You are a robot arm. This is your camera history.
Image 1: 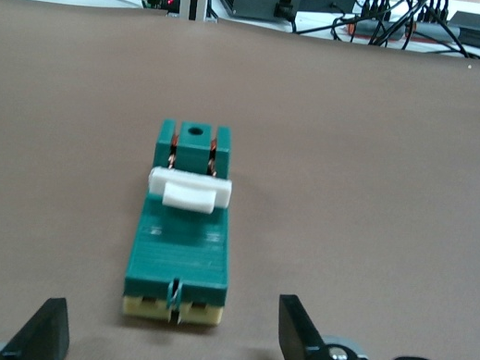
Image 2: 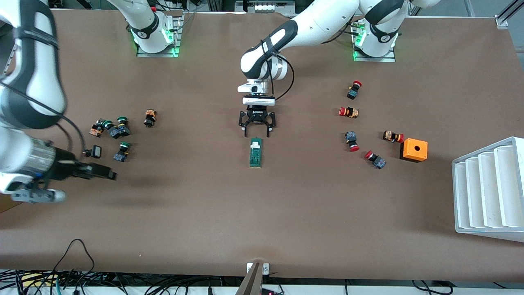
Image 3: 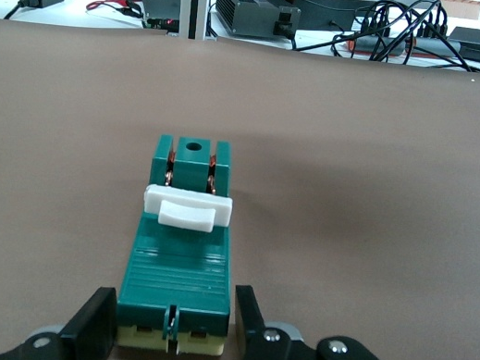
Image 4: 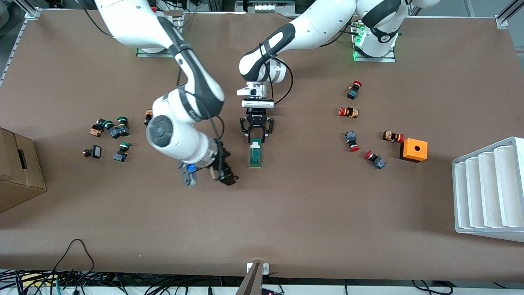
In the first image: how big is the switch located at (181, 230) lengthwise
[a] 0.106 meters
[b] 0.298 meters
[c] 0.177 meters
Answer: [a]
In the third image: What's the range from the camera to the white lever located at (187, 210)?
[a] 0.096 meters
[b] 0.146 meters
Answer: [b]
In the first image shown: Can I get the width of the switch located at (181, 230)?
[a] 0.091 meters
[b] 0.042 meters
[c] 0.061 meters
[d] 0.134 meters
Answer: [b]
